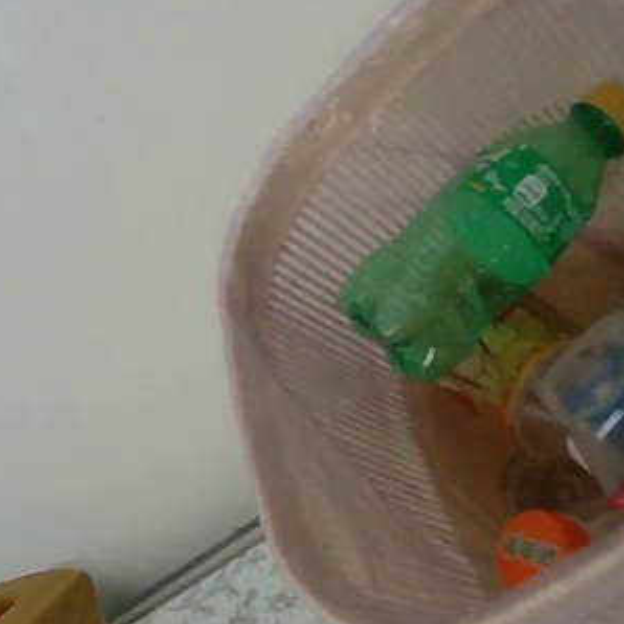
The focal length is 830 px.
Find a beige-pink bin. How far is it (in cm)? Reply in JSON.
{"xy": [327, 409], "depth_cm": 33.3}
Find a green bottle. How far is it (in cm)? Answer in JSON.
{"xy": [463, 260], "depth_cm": 35.3}
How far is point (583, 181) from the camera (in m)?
0.355
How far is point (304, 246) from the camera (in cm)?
37.2
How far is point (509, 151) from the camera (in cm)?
35.4
